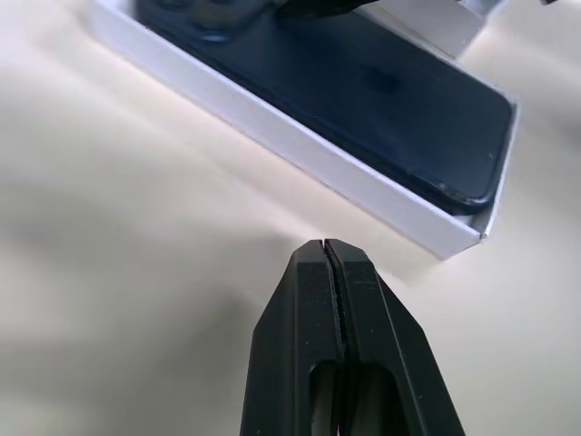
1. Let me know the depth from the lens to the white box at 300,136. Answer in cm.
Estimated at 12.2 cm.
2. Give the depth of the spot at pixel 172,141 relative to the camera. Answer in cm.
Maybe 12.7 cm.
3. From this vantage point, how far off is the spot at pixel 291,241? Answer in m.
About 0.121 m from the camera.
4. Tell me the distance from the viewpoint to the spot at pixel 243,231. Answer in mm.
Somewhere near 118 mm.
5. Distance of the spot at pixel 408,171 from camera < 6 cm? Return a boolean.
False
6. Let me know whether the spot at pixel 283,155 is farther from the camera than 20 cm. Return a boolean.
False
